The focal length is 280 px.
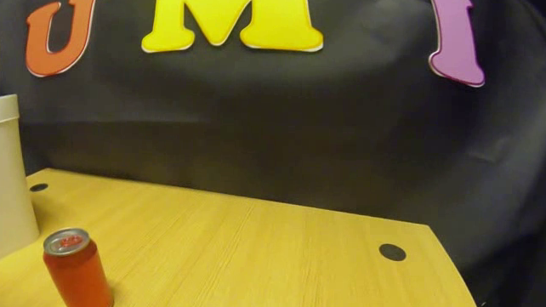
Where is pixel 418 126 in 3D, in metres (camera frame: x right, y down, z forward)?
(0.299, -0.078, 0.500)

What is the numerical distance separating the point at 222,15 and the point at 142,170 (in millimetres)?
448

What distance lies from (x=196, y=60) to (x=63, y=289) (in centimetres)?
49.5

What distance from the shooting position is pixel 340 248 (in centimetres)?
44.3

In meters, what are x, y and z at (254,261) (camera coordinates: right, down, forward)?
(-0.023, 0.182, 0.379)

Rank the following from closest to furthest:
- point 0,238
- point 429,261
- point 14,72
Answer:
point 0,238 → point 429,261 → point 14,72

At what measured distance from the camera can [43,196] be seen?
477 millimetres

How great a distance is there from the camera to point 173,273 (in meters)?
0.32

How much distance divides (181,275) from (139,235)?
0.13 m

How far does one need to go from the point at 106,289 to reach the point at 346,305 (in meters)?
0.31

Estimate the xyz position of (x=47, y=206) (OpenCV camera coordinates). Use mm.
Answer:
(-491, 108, 437)

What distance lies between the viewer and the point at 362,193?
0.57m

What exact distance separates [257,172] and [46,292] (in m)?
0.47

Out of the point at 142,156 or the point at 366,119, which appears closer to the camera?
the point at 366,119

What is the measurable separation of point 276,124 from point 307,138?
67 mm

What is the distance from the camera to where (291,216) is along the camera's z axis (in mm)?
547

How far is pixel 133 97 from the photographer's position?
21.18 inches

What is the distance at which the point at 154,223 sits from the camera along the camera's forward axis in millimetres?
446

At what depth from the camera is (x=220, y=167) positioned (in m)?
0.58

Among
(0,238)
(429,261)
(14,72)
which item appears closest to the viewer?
(0,238)

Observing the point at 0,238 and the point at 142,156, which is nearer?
the point at 0,238

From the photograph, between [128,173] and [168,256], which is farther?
[128,173]

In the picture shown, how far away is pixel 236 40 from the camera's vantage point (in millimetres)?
488
